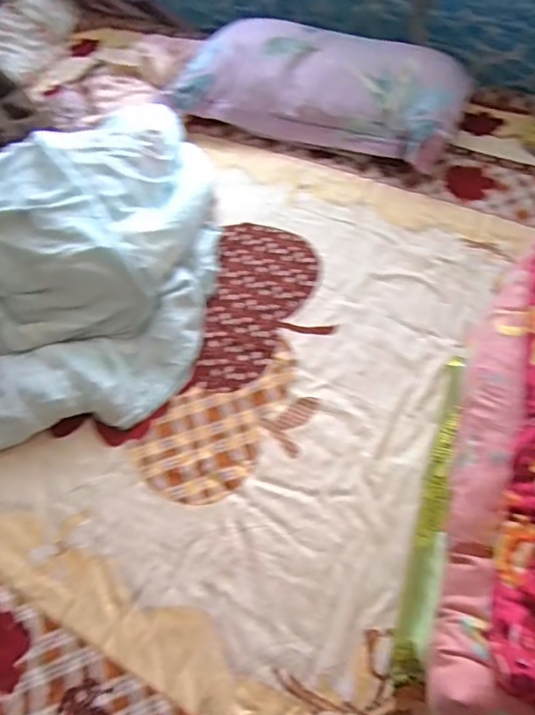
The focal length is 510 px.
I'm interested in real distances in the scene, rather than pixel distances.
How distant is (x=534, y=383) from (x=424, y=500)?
0.969 feet

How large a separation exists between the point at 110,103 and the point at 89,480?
103.2 cm

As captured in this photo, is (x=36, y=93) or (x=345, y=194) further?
(x=36, y=93)

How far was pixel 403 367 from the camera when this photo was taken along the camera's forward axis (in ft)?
3.09

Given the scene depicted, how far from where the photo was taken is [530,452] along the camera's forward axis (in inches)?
20.23

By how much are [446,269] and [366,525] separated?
21.41 inches

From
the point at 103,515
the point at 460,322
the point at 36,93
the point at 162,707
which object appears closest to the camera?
the point at 162,707

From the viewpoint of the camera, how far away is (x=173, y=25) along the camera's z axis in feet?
5.59

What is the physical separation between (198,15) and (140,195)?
3.539ft

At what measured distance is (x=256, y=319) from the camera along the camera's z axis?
1.02 metres

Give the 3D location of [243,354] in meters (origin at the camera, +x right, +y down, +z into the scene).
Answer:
(-0.047, -0.006, 0.984)

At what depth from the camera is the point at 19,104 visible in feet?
4.73

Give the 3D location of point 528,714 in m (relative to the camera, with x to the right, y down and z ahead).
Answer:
(0.242, 0.330, 0.471)

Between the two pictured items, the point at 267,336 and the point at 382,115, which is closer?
the point at 267,336

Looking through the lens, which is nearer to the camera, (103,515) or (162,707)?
(162,707)

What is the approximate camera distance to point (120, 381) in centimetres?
90.5

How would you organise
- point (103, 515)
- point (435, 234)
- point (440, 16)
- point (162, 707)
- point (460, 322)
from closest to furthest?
point (162, 707)
point (103, 515)
point (460, 322)
point (435, 234)
point (440, 16)

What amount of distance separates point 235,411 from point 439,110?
2.613 ft

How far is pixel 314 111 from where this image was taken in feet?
4.03

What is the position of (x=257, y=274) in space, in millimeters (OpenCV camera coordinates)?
(-21, -176, 1079)

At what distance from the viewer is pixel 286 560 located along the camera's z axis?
2.556 ft

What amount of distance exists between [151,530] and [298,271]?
58.5 cm

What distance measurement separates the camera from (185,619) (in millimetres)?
758
